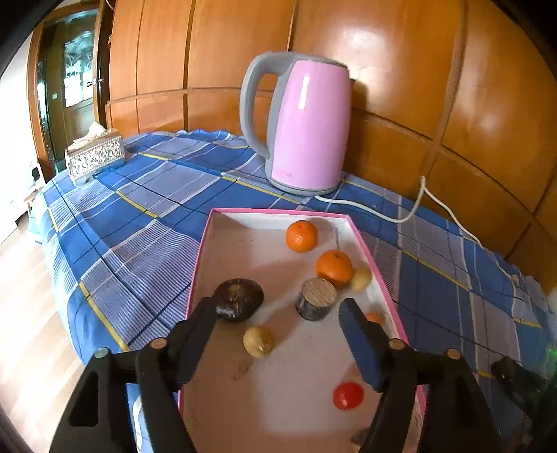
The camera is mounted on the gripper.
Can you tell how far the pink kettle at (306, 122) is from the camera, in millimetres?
In camera coordinates, the pink kettle at (306, 122) has a depth of 287 mm.

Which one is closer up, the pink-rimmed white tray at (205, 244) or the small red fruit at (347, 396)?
Of the two, the pink-rimmed white tray at (205, 244) and the small red fruit at (347, 396), the one nearest the camera is the small red fruit.

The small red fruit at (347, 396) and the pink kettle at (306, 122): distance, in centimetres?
The vector from the small red fruit at (347, 396) to the pink kettle at (306, 122) has a length of 34.0 cm.

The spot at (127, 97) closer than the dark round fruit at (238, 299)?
No.

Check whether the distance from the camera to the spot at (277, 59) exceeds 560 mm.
No.

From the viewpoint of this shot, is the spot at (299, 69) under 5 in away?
No.

